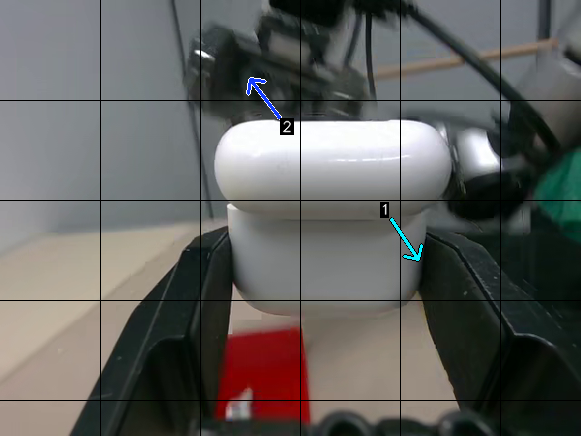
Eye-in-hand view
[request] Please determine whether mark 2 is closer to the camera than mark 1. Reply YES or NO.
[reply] NO
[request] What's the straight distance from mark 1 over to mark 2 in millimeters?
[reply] about 119mm
